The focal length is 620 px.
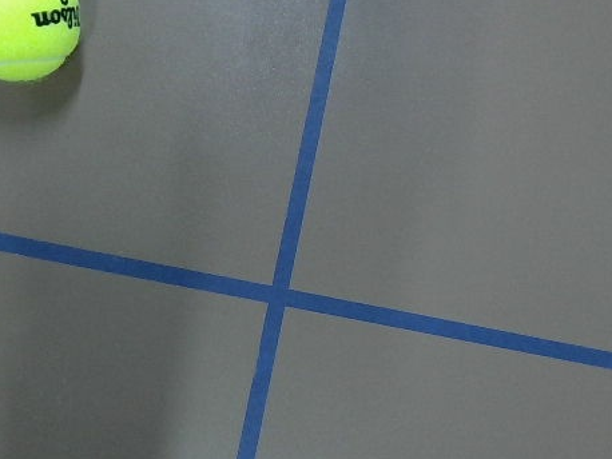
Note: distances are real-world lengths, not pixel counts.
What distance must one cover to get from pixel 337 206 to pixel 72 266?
0.512 ft

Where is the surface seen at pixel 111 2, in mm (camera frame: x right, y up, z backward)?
(-116, 136, -362)

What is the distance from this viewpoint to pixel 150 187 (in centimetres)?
35.6

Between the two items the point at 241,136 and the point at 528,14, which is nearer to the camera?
the point at 241,136

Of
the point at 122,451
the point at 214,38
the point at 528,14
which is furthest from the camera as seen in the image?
the point at 528,14

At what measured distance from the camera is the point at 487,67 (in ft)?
1.26

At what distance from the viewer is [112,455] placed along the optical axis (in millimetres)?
343

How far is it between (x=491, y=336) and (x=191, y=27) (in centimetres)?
25.8

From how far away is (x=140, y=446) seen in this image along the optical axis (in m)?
0.34

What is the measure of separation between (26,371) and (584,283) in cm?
33.0

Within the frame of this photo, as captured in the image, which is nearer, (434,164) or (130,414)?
(130,414)

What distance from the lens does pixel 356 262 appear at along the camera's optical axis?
14.42 inches

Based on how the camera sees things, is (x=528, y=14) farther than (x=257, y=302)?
Yes

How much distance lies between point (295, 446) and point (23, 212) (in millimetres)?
204

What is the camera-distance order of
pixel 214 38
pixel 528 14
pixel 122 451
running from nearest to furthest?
pixel 122 451, pixel 214 38, pixel 528 14

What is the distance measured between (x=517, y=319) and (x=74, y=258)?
0.26 m

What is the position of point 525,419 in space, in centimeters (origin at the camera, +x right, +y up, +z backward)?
(12.9, -11.2, -37.0)

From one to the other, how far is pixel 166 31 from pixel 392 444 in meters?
0.28

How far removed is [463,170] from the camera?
37.8cm

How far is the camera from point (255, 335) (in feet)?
1.17

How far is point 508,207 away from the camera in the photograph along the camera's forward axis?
0.38 metres

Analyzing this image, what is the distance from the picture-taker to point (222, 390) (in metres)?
0.35

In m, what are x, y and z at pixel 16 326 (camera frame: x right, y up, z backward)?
(-0.161, -0.054, -0.343)
